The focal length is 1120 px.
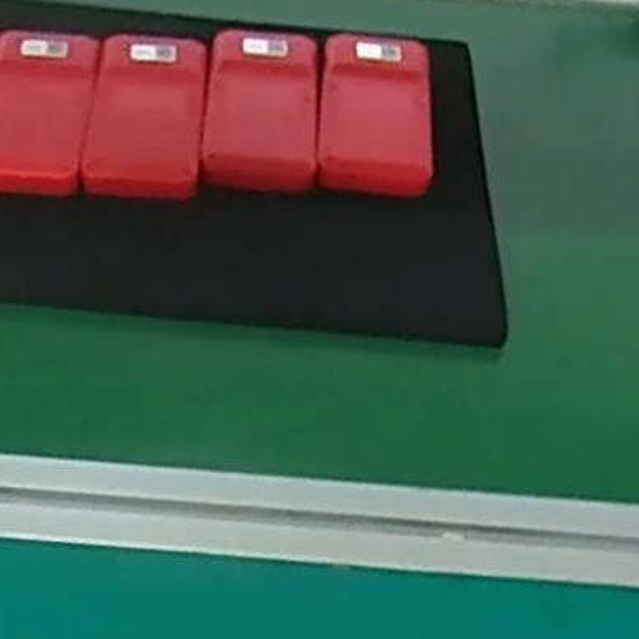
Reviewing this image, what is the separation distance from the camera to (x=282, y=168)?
23.12 inches

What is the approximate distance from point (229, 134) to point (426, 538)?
237 millimetres

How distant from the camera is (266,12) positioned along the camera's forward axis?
737 mm

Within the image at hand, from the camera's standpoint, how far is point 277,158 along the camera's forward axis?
58.8cm

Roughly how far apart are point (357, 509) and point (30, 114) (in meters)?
0.271

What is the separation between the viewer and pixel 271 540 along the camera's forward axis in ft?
1.634

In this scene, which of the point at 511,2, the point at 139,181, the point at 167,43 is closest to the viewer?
the point at 139,181

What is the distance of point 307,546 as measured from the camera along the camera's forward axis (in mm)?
498

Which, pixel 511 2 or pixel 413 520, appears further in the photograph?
pixel 511 2

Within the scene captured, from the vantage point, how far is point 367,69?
2.097 feet

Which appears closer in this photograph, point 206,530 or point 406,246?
point 206,530

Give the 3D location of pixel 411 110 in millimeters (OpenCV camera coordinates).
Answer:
(51, -116, 624)

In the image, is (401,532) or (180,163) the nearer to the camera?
(401,532)

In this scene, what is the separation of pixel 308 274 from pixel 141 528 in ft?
0.757

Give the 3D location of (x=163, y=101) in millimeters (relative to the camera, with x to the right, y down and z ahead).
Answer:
(-85, -118, 601)

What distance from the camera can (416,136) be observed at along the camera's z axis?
0.611 meters

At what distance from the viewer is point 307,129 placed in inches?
23.84

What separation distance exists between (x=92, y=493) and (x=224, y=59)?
276 millimetres

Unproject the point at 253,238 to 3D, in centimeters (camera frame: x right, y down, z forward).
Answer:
(-3.9, -4.7, 65.7)

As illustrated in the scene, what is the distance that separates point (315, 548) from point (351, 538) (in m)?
0.016

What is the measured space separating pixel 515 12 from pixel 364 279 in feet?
0.681

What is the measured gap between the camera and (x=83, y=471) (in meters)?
0.487

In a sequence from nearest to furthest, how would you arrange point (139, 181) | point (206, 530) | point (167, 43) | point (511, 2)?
point (206, 530), point (139, 181), point (167, 43), point (511, 2)
